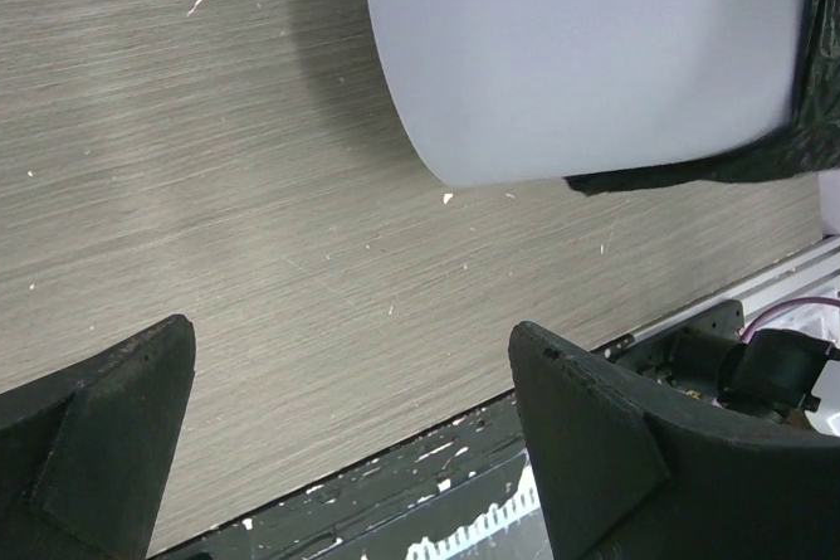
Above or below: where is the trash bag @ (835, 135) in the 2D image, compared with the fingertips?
above
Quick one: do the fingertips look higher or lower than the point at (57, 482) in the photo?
higher
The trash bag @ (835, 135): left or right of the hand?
right
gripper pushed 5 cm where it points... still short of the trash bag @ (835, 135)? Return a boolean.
true
